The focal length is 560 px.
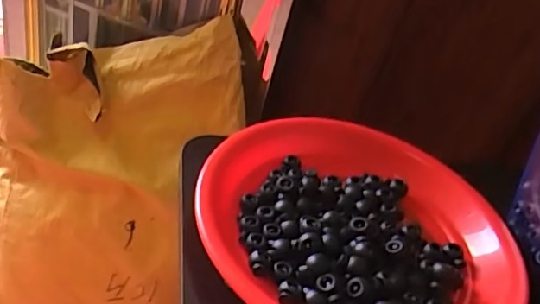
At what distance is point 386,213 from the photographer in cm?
43.8

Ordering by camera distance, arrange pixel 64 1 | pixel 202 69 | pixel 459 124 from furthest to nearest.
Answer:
1. pixel 459 124
2. pixel 64 1
3. pixel 202 69

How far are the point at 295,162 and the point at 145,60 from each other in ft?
1.490

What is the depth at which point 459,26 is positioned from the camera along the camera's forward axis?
2.936 ft

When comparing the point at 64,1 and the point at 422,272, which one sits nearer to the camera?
the point at 422,272

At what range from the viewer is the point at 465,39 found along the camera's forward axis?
904 mm

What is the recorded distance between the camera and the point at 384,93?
0.990 meters

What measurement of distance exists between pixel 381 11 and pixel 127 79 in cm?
41.5

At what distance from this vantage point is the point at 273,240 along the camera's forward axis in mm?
386

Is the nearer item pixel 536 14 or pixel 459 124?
pixel 536 14

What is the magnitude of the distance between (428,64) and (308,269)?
2.158ft

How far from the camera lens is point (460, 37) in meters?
0.905

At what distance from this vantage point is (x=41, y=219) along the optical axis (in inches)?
33.46

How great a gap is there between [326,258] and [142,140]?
56.3 cm

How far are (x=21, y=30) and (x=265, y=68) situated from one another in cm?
45.5

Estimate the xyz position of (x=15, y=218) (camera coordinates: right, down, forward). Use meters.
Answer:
(-0.410, 0.107, 0.864)

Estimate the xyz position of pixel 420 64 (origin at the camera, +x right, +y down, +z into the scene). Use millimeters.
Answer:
(243, -144, 947)

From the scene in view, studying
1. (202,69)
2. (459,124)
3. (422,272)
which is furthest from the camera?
(459,124)

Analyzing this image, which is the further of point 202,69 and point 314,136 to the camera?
point 202,69

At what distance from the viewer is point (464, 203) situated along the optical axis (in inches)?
18.18

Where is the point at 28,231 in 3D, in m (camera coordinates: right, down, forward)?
(-0.389, 0.127, 0.864)

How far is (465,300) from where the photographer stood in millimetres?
407

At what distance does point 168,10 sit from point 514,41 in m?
0.585
